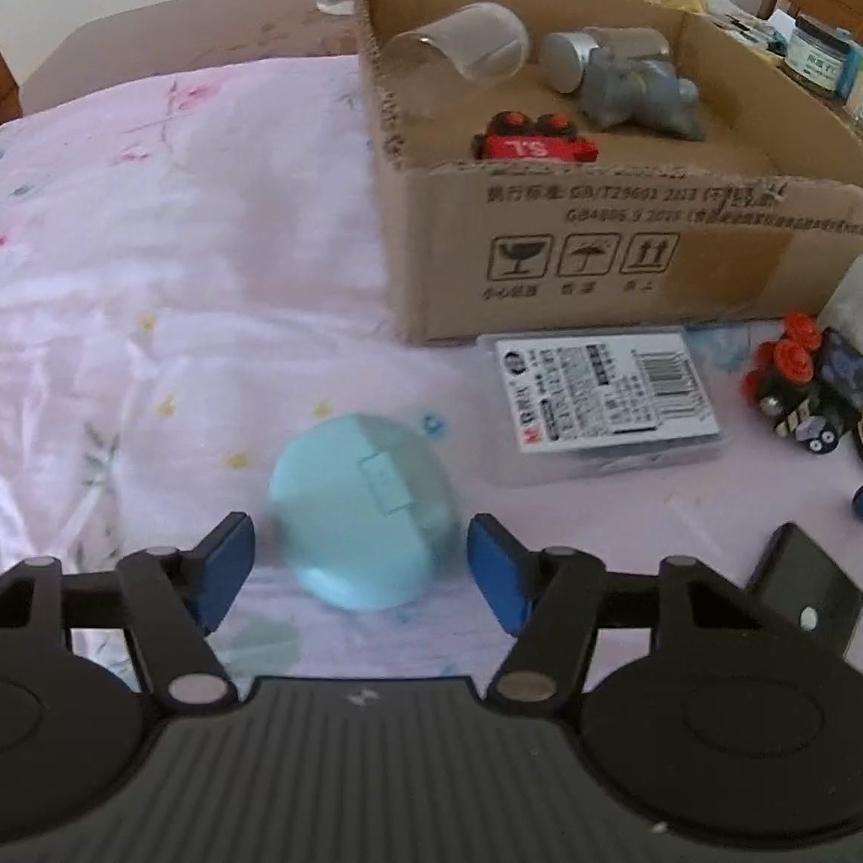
**Before I pick it up, is the pale blue round case wider than 0.8 inches?**
yes

**which of the grey toy and the cardboard box near x=749, y=222 does the camera see from farther away**
the grey toy

**Give me the range from the camera to the pale blue round case. I need it in inches.**
roughly 5.5 inches

